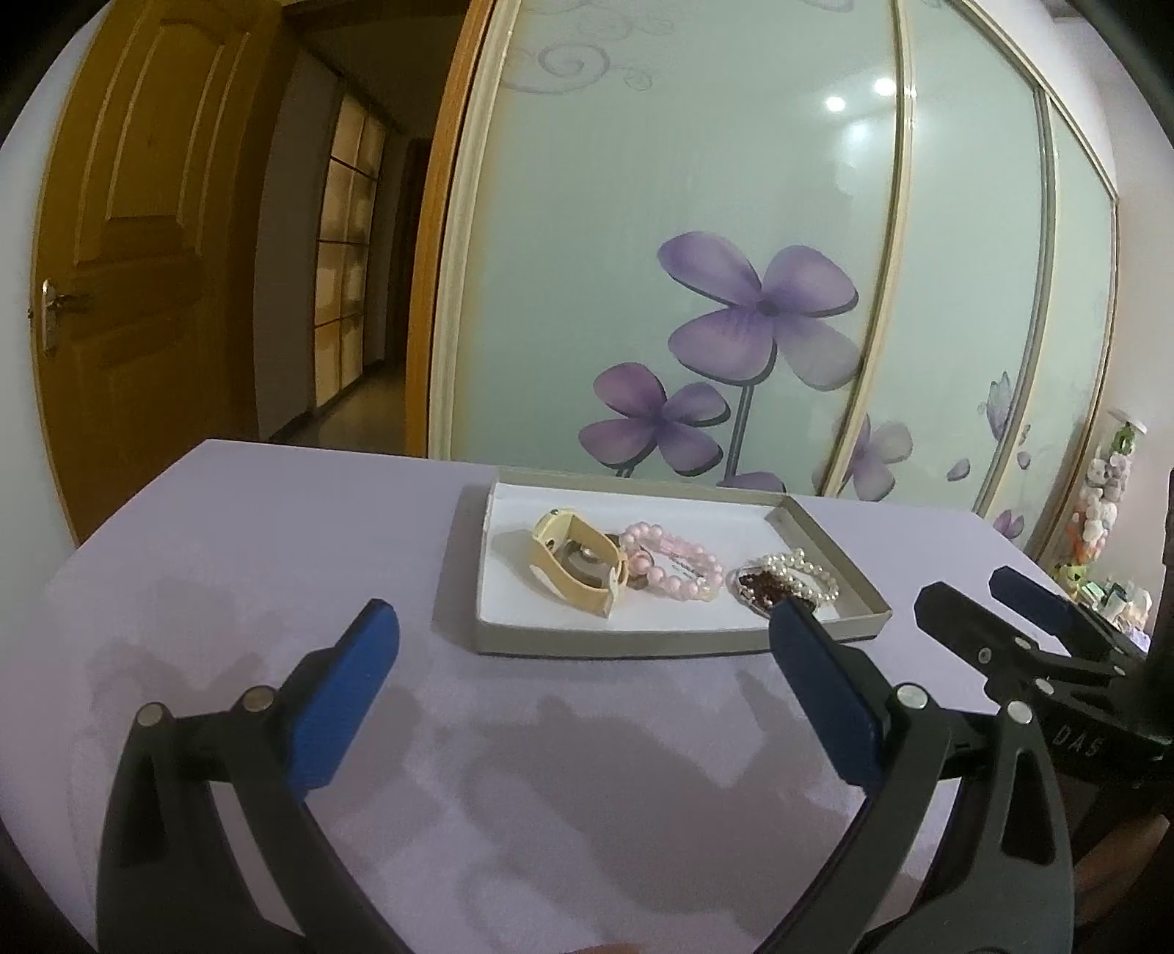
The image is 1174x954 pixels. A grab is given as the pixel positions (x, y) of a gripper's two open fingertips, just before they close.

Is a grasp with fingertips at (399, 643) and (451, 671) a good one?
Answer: No

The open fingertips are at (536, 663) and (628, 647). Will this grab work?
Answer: No

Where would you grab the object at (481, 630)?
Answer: [[564, 689], [600, 626]]

